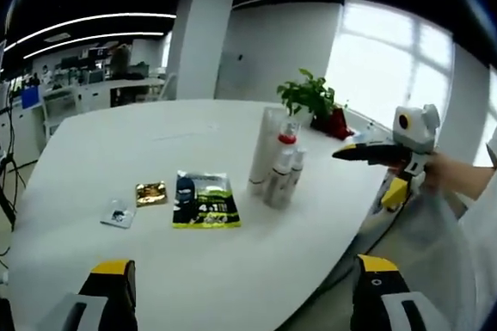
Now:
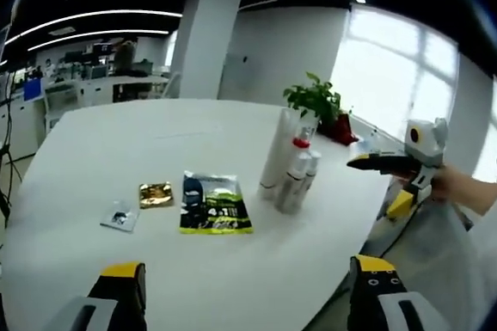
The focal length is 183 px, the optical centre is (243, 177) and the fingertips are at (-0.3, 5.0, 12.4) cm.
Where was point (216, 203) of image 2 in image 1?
[206, 199]
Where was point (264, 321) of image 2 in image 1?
[251, 310]
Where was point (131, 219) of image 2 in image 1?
[129, 217]
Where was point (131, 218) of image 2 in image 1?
[129, 216]
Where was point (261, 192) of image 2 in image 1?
[251, 188]
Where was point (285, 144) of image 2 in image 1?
[271, 140]
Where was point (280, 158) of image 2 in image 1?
[266, 155]
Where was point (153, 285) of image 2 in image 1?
[146, 280]
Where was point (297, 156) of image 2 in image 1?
[282, 152]
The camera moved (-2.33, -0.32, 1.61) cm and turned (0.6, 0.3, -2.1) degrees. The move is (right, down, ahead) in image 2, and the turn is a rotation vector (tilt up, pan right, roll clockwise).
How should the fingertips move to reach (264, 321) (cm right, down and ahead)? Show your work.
Match in image 1: (251, 310)
Lens distortion: too large to triangulate
Estimated depth ≈ 17.0 cm
Right of the camera ≈ 2.6 cm
Down from the camera ≈ 17.7 cm
From the fingertips = (right, down, depth) - fingertips = (2.6, 17.7, 17.0) - (-0.3, 5.0, 12.4) = (2.9, 12.7, 4.6) cm
Would the fingertips close on that exact spot? no
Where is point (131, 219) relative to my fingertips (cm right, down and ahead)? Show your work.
Match in image 1: (129, 217)
Lens distortion: too large to triangulate
Estimated depth ≈ 25.0 cm
Right of the camera ≈ -18.0 cm
Down from the camera ≈ 6.9 cm
From the fingertips = (right, down, depth) - fingertips = (-18.0, 6.9, 25.0) - (-0.3, 5.0, 12.4) = (-17.7, 1.9, 12.6) cm
Would the fingertips close on that exact spot? no
